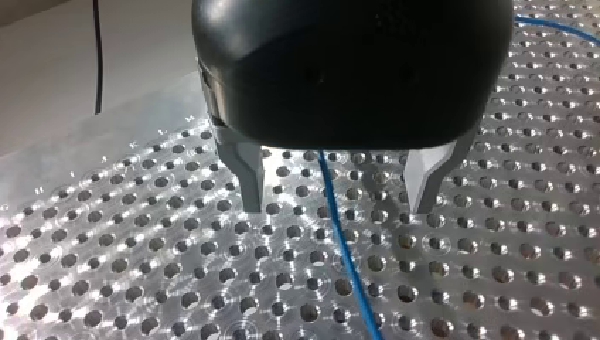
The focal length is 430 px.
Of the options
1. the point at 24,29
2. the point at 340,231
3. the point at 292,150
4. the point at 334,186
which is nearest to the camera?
the point at 340,231

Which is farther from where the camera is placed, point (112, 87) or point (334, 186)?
point (112, 87)

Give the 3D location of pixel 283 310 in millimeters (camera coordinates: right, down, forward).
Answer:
(-10, 58, 196)

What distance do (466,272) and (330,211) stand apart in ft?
0.239

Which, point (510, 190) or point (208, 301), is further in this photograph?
point (510, 190)

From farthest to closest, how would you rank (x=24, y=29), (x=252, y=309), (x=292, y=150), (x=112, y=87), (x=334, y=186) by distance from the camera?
(x=24, y=29)
(x=112, y=87)
(x=292, y=150)
(x=334, y=186)
(x=252, y=309)

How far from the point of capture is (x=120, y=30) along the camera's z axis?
6.070 ft

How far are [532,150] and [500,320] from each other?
112 mm

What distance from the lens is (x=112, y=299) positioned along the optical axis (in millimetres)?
207

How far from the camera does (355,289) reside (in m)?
0.199

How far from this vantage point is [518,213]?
22.0 cm

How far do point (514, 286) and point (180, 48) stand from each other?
171.5cm

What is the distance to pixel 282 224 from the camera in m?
0.229

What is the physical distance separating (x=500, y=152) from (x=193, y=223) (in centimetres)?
17.9

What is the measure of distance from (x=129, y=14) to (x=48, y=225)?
77.69 inches

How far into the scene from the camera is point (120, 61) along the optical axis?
65.92 inches

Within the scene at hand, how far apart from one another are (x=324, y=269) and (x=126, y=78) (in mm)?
1594

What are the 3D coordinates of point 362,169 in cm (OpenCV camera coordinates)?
(3.4, -0.8, 24.9)

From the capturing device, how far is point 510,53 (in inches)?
12.37

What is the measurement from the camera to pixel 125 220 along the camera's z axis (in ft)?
0.786

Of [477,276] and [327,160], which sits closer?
[477,276]

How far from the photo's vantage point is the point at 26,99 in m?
1.521

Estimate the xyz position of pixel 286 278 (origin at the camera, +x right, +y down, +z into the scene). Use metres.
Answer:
(-0.009, 0.046, 0.207)
